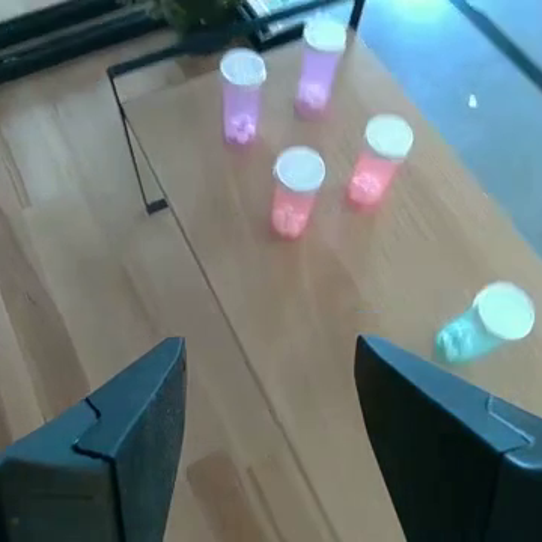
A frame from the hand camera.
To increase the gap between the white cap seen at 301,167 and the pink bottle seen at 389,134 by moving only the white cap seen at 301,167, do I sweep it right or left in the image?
left
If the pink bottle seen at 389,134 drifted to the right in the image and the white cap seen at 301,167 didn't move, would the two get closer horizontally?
no
